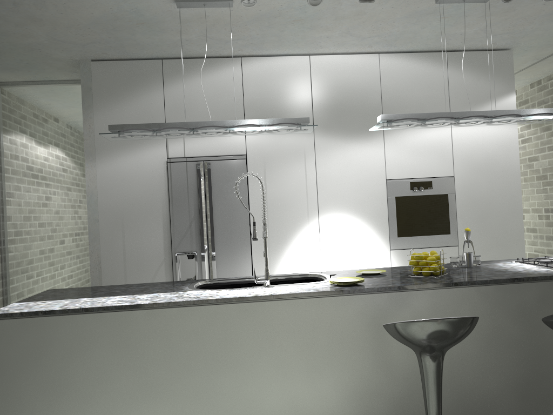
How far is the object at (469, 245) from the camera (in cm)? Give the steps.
Edges: (465, 228), (465, 262)
Real span ≈ 24.6 cm
Span in pixels = 262 - 228 = 34 px
Focal length ≈ 480 px
Distance = focal length * real span / span in pixels = 480 * 24.6 / 34 = 347.3 cm
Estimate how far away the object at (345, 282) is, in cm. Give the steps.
Edges: (330, 282), (364, 281)
Real span ≈ 21.2 cm
Span in pixels = sqrt((364 - 330)^2 + (282 - 281)^2) = 34 px
Distance = focal length * real span / span in pixels = 480 * 21.2 / 34 = 299.3 cm
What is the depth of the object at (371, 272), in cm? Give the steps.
Edges: (356, 273), (386, 271)
Real span ≈ 20.9 cm
Span in pixels = sqrt((386 - 356)^2 + (273 - 271)^2) = 30 px
Distance = focal length * real span / span in pixels = 480 * 20.9 / 30 = 334.4 cm
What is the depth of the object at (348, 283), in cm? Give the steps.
Edges: (330, 281), (361, 283)
Real span ≈ 19.7 cm
Span in pixels = sqrt((361 - 330)^2 + (283 - 281)^2) = 31 px
Distance = focal length * real span / span in pixels = 480 * 19.7 / 31 = 305.0 cm
